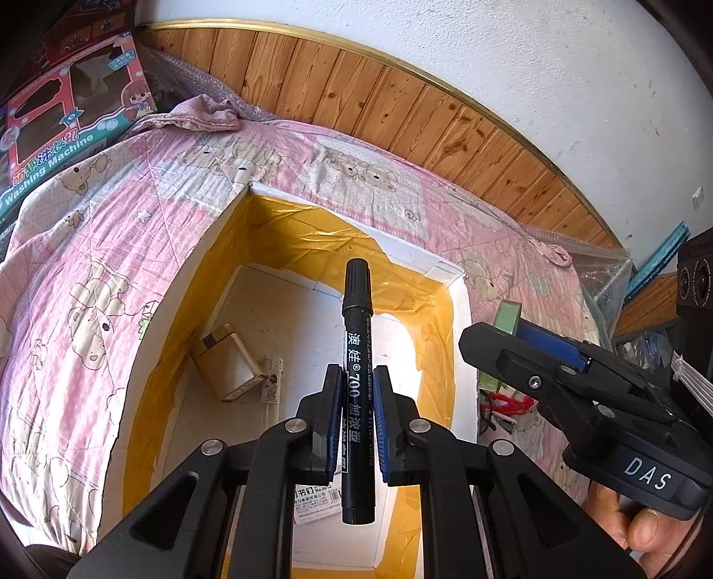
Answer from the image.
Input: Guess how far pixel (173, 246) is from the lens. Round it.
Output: 0.28 meters
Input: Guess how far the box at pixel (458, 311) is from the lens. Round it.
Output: 0.24 meters
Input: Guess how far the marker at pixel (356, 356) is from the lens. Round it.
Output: 0.12 meters
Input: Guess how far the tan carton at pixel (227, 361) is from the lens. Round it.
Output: 0.20 meters
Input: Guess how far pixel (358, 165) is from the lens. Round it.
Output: 0.51 meters
